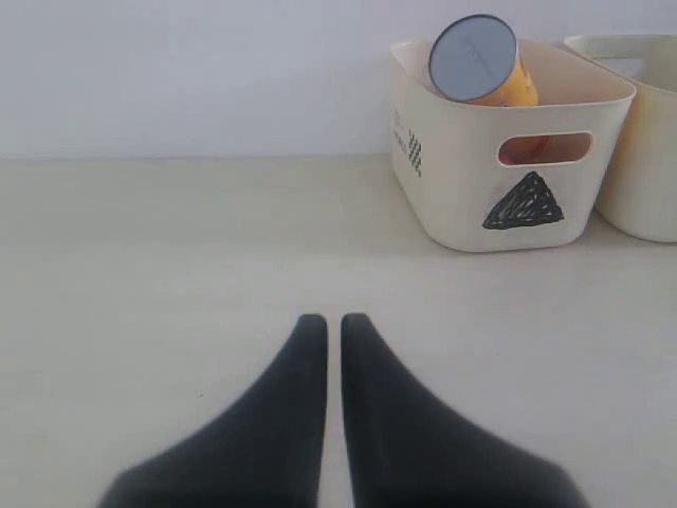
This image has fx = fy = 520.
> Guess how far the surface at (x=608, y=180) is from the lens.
Roughly 49.4 cm from the viewpoint.
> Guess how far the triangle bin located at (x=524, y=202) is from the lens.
Roughly 44.1 cm from the viewpoint.
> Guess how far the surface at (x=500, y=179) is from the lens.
Roughly 42.4 cm from the viewpoint.
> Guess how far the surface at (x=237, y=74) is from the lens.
Roughly 59.6 cm from the viewpoint.
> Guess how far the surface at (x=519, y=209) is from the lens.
Roughly 44.5 cm from the viewpoint.
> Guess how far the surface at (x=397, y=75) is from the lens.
Roughly 52.3 cm from the viewpoint.
